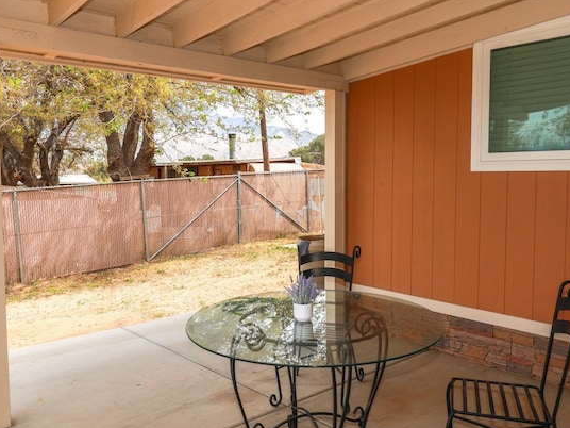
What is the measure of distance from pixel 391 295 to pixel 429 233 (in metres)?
0.63

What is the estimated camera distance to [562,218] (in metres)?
3.16

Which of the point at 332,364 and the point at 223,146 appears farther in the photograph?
the point at 223,146

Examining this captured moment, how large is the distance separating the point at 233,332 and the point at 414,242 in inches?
82.0

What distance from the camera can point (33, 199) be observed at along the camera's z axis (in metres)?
6.67

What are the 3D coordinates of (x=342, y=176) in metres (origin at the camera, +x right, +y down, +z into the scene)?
(0.52, -0.34, 4.51)

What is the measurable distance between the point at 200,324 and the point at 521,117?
7.99ft

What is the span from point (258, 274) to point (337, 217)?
337 cm

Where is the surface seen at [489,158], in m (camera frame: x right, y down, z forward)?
(1.42, -0.39, 3.49)

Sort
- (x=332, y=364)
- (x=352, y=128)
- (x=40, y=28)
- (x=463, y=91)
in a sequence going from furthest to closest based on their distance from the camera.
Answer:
(x=352, y=128) → (x=463, y=91) → (x=40, y=28) → (x=332, y=364)

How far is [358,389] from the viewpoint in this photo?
129 inches

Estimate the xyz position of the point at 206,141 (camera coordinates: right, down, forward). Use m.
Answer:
(-1.64, -1.53, 10.63)

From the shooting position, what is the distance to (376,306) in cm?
294

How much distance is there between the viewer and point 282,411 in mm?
2971

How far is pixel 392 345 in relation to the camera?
7.24 ft

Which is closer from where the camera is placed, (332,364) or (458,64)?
(332,364)

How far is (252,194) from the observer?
890 cm

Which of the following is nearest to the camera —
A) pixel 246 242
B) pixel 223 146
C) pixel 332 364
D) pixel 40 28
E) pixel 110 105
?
pixel 332 364

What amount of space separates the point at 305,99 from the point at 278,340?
25.7 feet

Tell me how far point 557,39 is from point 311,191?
6.73 metres

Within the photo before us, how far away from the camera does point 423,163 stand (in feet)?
12.8

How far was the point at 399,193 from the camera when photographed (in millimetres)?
4093

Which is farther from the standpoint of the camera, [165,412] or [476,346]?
[476,346]
